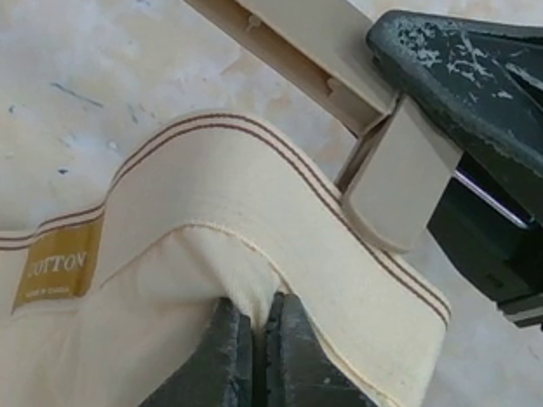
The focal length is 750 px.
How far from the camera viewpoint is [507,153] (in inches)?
6.86

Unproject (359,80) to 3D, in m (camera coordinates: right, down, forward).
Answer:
(0.021, -0.029, 0.180)

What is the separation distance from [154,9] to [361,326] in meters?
0.257

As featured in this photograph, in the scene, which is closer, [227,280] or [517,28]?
[227,280]

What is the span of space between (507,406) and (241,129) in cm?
24.7

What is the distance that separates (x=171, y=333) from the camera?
14.9cm

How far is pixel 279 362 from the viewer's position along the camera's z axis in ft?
0.349

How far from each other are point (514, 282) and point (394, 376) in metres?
0.066

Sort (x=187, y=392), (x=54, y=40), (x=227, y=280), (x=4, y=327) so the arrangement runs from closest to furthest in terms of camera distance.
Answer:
(x=187, y=392) → (x=227, y=280) → (x=4, y=327) → (x=54, y=40)

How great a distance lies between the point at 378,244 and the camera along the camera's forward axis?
168 mm

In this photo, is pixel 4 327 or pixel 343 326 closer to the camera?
pixel 343 326

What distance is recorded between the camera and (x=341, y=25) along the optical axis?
0.182 meters

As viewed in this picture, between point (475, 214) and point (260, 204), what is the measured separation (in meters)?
0.074

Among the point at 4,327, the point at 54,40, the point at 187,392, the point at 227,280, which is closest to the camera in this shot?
the point at 187,392

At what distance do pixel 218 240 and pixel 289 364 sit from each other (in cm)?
4.6

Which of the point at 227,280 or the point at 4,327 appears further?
the point at 4,327

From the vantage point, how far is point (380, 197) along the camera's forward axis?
0.561 ft

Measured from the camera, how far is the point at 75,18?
1.155 ft

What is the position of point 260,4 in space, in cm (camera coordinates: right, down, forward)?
(-0.3, -4.6, 17.5)

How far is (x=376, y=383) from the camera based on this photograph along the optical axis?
0.154 m

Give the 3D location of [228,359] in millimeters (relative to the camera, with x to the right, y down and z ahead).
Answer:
(-6, 22, 107)

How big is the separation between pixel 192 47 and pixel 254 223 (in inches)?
9.28

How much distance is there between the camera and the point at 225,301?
0.139m
